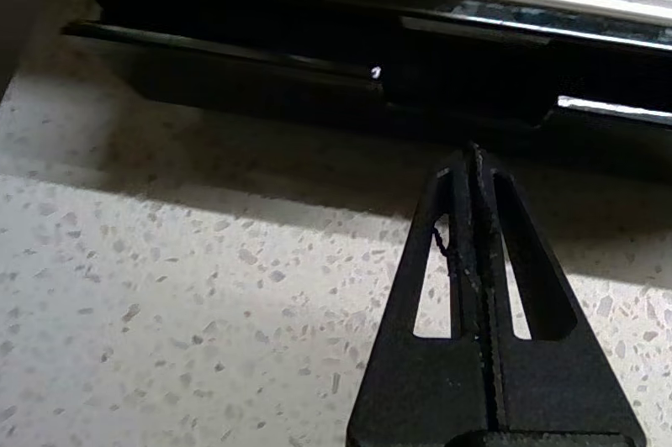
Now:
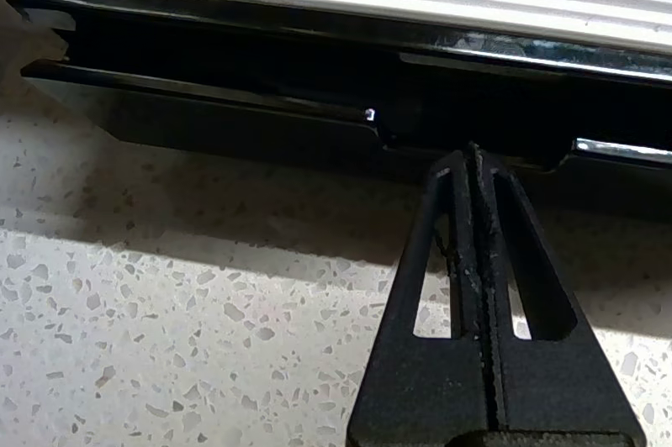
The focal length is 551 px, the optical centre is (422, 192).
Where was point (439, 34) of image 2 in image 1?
[438, 0]
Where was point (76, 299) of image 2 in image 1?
[103, 244]
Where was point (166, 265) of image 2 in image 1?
[185, 214]
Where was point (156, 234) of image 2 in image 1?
[175, 186]
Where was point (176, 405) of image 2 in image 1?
[196, 338]
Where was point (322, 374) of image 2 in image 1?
[328, 312]
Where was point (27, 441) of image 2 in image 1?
[61, 369]
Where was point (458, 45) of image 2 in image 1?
[455, 11]
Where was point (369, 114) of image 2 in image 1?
[375, 72]
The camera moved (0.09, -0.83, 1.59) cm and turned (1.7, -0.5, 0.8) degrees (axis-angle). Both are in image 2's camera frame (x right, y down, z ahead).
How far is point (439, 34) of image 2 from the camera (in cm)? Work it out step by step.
Match in image 1: (438, 0)
Lens distortion: small
Corrected for the turn = (438, 0) rotated by (-1.7, 0.5, -0.8) degrees = (440, 18)
Disparity in y = 18 - 34 = -16 px
Pixels from centre = 18 - 192 = -174 px
Depth = (focal length * move down - pixels from centre * move ahead) / disparity = (551 * (-0.83) - (-174) * 1.59) / (-16) = (-457.33 - (-276.66)) / (-16) = -180.67 / (-16) = 11.3 cm
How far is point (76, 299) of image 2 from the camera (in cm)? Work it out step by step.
Match in image 1: (103, 244)
Lens distortion: small
Corrected for the turn = (103, 244) rotated by (-1.7, 0.5, -0.8) degrees = (109, 265)
Disparity in y = 265 - 299 = -34 px
Pixels from centre = 265 - 192 = 73 px
Depth = (focal length * move down - pixels from centre * move ahead) / disparity = (551 * (-0.83) - 73 * 1.59) / (-34) = (-457.33 - 116.07) / (-34) = -573.4 / (-34) = 16.9 cm
